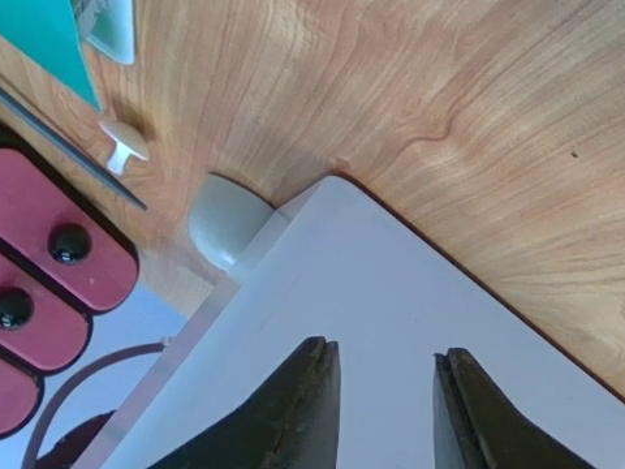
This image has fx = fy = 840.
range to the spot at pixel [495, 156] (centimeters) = 19.3
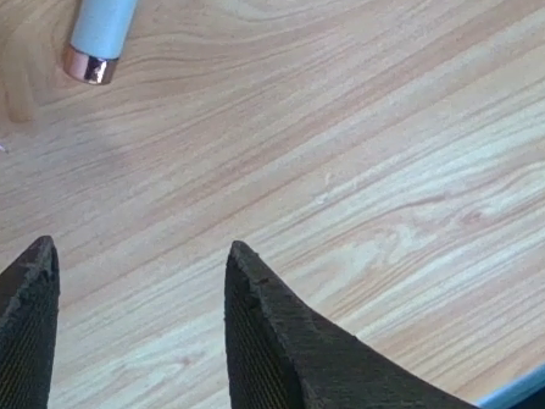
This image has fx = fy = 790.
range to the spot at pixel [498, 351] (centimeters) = 26.5
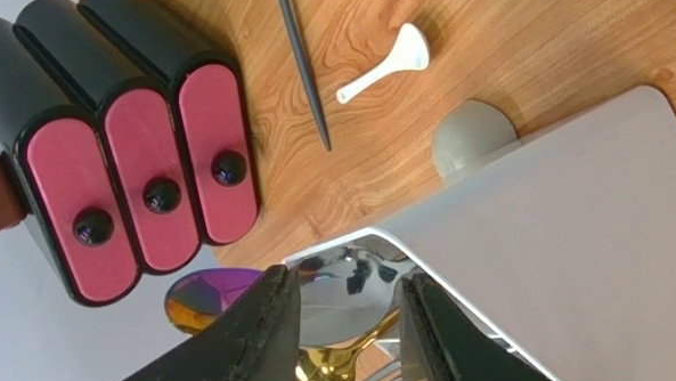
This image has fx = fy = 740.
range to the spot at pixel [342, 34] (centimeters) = 44.6
